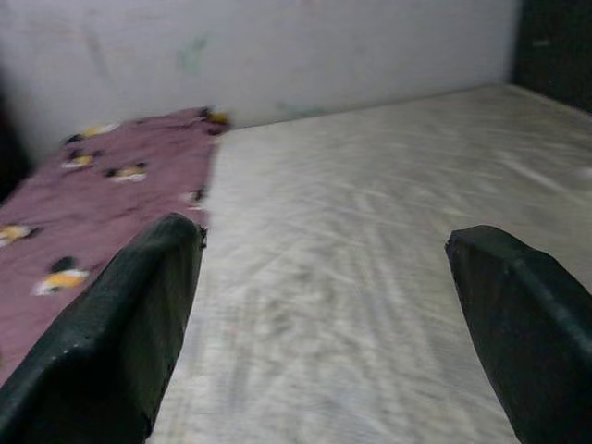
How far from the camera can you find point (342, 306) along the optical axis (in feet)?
2.02

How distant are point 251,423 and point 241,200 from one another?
579 mm

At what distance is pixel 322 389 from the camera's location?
0.50 meters

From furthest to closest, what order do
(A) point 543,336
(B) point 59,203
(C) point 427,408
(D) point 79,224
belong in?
(B) point 59,203
(D) point 79,224
(C) point 427,408
(A) point 543,336

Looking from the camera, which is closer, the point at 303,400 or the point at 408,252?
the point at 303,400

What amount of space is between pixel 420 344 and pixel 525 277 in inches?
20.03

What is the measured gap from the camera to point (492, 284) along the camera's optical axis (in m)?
0.08

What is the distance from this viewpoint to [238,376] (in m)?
0.54

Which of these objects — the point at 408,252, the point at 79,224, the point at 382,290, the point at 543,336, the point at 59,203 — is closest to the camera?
the point at 543,336

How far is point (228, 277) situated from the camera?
0.72 meters

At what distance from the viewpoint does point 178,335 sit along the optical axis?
0.09 meters

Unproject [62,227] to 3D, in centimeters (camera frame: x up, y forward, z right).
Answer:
(-1.9, 94.3, -59.2)

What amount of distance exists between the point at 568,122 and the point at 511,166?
1.039ft

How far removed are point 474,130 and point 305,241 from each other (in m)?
0.68

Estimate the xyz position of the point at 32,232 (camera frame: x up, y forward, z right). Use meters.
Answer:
(-0.032, 0.944, -0.668)

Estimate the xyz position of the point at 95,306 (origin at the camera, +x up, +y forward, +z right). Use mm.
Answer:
(-14, 60, -33)

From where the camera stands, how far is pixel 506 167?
90.9 centimetres

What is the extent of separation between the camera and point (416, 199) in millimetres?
849

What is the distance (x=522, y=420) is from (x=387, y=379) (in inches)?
18.25

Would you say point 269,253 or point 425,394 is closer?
point 425,394

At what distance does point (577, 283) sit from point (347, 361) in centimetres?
49.7

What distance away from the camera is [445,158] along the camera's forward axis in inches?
38.95

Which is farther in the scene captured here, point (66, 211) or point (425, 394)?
point (66, 211)
